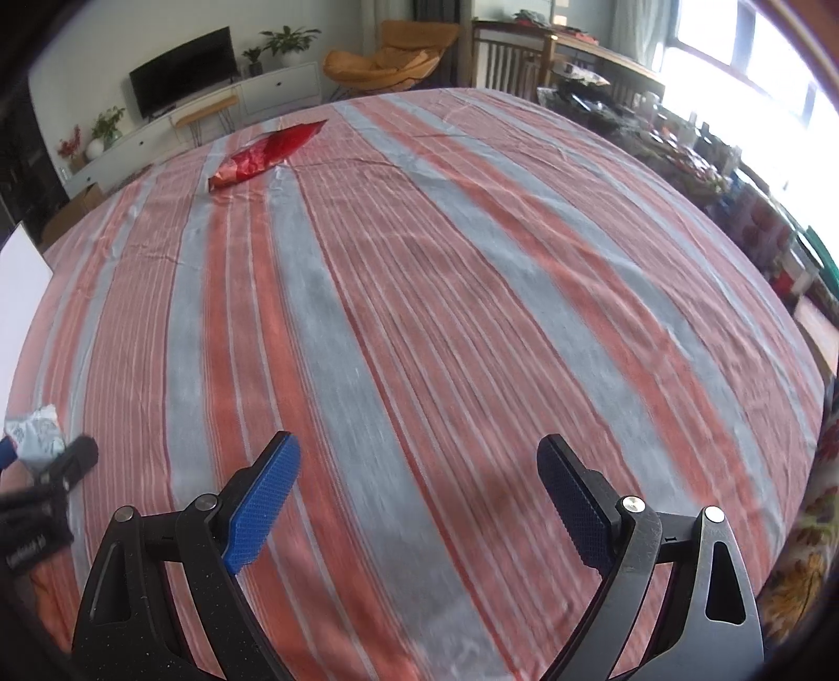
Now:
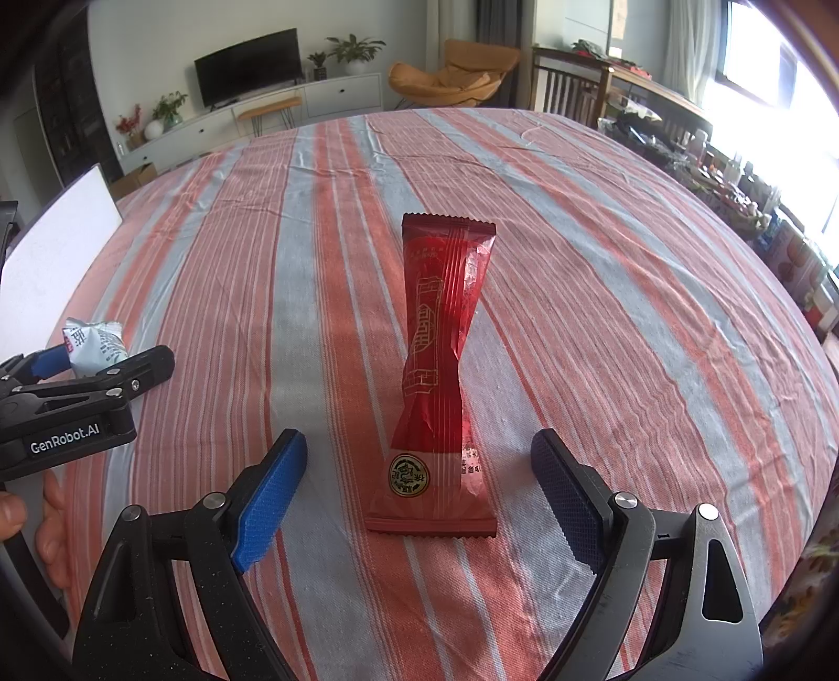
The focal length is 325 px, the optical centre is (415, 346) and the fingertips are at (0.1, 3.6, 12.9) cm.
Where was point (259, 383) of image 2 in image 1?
[161, 468]
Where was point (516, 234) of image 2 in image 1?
[416, 254]
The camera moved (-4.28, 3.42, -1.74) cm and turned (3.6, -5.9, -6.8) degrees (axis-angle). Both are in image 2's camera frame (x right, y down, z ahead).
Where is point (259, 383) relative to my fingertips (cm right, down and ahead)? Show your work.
In image 1: (161, 468)
Lens distortion: too large to triangulate
Depth by eye ≈ 13.6 cm
Right of the camera ≈ -7.2 cm
Down from the camera ≈ 1.7 cm
Offset = (right, down, depth) - fingertips = (-7.2, 1.7, 13.6) - (0.1, 3.6, 12.9) = (-7.3, -1.9, 0.7) cm
If I closed now, would that point be between the fingertips? no
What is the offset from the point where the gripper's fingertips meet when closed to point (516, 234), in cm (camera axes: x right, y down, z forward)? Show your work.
In image 1: (416, 254)
Lens distortion: too large to triangulate
Depth by eye ≈ 20.0 cm
Right of the camera ≈ 6.8 cm
Down from the camera ≈ -7.5 cm
Offset = (right, down, depth) - fingertips = (6.8, -7.5, 20.0) - (0.1, 3.6, 12.9) = (6.7, -11.1, 7.1) cm
If I closed now, would that point be between the fingertips? no
